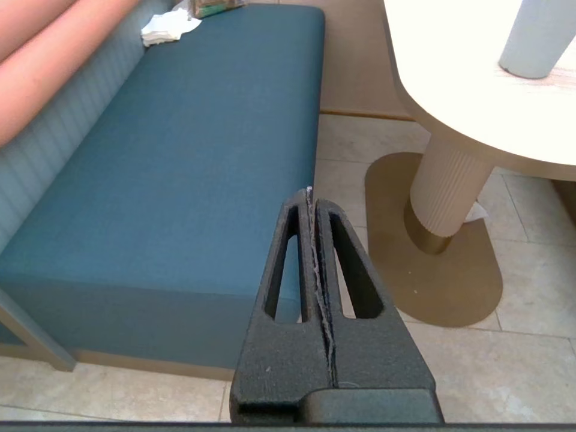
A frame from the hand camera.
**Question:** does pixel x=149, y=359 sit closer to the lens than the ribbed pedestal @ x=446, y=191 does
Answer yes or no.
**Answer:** yes

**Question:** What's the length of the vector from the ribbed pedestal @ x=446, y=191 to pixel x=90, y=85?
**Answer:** About 35.3 inches.

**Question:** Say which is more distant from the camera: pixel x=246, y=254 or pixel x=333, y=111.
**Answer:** pixel x=333, y=111

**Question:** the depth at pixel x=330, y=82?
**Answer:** Depth: 64.3 inches.

